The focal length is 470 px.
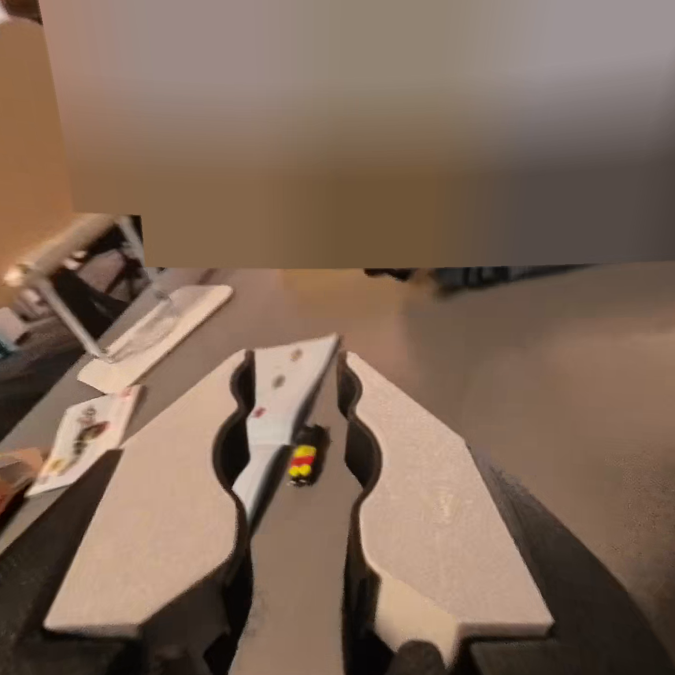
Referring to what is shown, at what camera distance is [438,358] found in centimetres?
37.0

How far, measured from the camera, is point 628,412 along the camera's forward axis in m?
0.27

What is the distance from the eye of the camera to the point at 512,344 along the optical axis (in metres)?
0.35

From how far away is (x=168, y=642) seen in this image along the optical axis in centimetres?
5.6

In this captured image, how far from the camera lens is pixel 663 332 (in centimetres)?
30.6

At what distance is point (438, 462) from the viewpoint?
0.299 feet

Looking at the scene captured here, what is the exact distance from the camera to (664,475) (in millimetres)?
231

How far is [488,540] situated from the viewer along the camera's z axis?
7.3 cm
